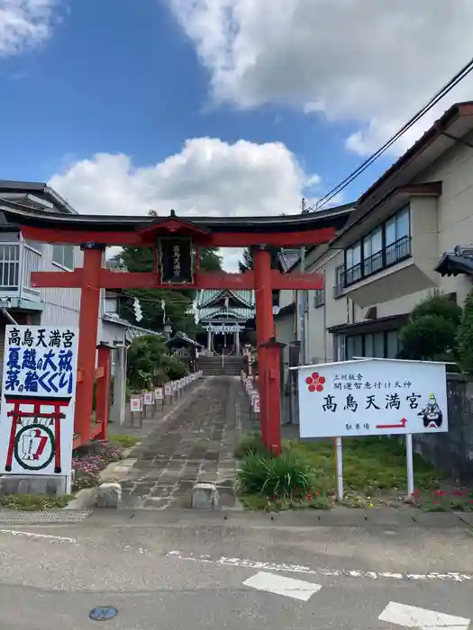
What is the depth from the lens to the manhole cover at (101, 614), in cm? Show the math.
Edges: (88, 613), (118, 613)
Actual size parallel to the image plane ≈ 25.3 cm
Apparent size = 118 − 88 = 30 px
Focal length ≈ 500 px
Depth = focal length × actual size / apparent size = 500 × 25.3 / 30 = 421.7 cm
